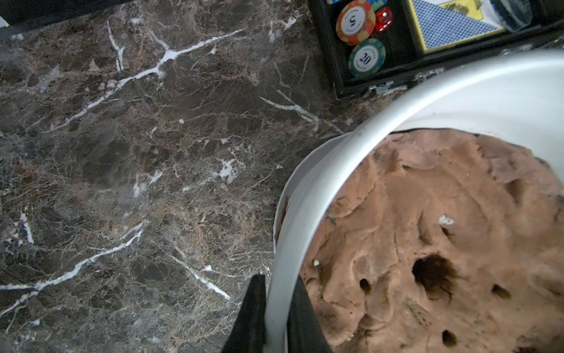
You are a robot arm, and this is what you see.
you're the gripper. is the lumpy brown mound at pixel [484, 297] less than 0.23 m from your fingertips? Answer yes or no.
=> yes
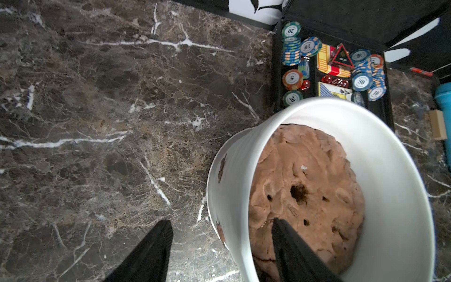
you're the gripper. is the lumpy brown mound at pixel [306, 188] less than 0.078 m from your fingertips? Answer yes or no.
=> no
